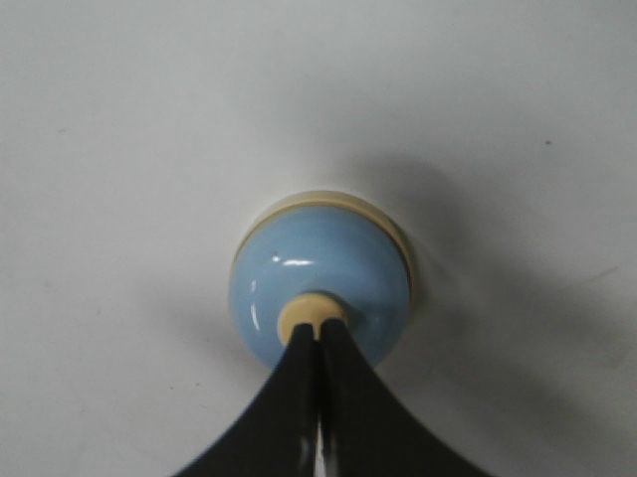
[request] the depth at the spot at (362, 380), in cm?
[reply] The spot at (362, 380) sits about 8.6 cm away.
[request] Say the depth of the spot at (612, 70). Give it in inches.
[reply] I'd say 6.1 in.
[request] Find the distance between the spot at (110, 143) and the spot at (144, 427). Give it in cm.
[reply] approx 11.2 cm
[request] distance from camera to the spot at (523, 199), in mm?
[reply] 167 mm.
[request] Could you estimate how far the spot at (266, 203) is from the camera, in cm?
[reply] Roughly 17.3 cm.
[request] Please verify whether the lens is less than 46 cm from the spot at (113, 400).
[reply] Yes
